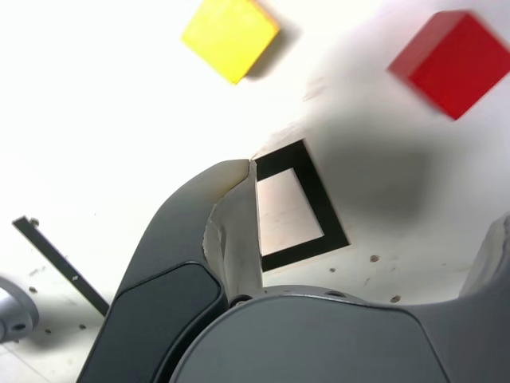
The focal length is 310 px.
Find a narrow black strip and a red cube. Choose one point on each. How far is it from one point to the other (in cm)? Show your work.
Narrow black strip: at (27, 229), depth: about 30.3 cm
Red cube: at (456, 59), depth: about 16.2 cm
Gap across the image: about 34.6 cm
Depth gap = 30.3 - 16.2 = 14.1 cm
Straight-line distance = sqrt(gap across the image^2 + depth gap^2) = sqrt(34.6^2 + 14.1^2) = 37.4 cm
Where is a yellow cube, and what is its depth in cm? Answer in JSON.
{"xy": [229, 32], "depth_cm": 16.7}
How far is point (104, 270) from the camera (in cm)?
31.8
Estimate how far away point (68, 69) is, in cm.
22.5
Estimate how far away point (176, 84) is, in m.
0.222
